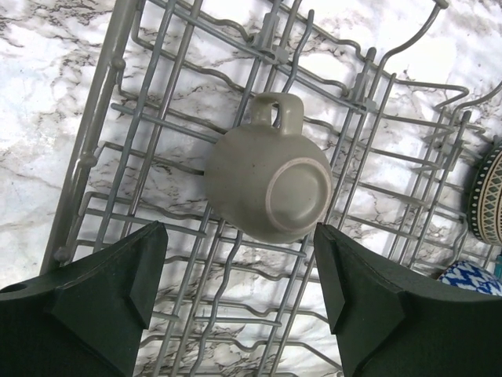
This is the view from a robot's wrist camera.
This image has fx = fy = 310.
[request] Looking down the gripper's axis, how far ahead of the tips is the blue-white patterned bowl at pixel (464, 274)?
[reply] 5.2 centimeters
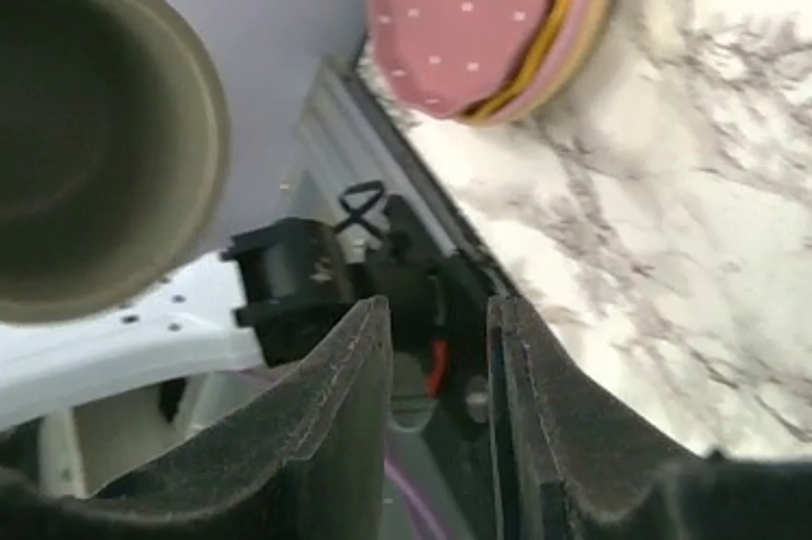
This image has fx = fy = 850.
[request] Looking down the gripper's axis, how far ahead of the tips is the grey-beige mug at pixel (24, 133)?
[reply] 4.5 centimeters
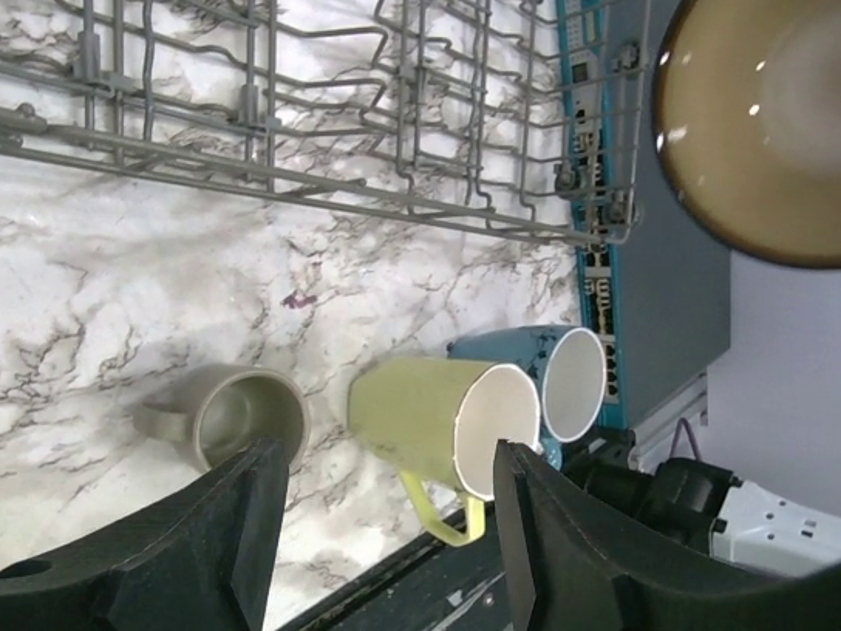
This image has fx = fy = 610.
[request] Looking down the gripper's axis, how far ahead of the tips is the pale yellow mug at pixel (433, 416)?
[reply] 12.6 centimeters
